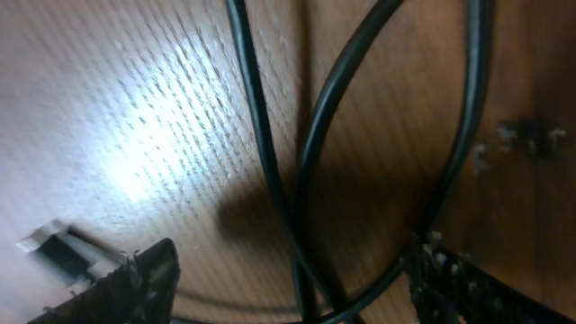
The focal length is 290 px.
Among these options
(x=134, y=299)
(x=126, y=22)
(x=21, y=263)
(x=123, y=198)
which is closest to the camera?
(x=134, y=299)

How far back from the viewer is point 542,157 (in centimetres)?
8.5

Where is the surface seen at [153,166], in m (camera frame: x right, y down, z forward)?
(-0.048, 0.002, 0.107)

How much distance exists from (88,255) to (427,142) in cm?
14.3

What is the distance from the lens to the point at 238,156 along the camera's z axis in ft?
0.327

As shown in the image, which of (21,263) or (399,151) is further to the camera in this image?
(21,263)

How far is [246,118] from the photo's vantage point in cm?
9.5

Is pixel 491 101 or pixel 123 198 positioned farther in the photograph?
pixel 123 198

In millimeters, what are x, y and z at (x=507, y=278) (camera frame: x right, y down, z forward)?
(76, 41, 100)

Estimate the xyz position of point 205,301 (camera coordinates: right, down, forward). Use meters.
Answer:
(-0.034, 0.061, 0.125)

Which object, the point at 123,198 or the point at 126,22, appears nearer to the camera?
the point at 126,22

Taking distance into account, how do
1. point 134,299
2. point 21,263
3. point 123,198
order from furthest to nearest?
point 21,263 → point 123,198 → point 134,299

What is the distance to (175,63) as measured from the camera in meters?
0.092

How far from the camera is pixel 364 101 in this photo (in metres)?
0.087

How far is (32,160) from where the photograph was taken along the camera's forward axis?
0.114 m

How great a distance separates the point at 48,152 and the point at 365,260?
127 millimetres

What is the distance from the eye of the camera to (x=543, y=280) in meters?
0.098

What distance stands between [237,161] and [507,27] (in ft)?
0.282

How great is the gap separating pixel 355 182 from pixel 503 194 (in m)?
0.046

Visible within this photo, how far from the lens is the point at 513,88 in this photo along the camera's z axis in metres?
0.080

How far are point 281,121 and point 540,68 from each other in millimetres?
72

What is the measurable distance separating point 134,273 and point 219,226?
0.041 metres

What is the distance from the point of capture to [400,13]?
0.256ft
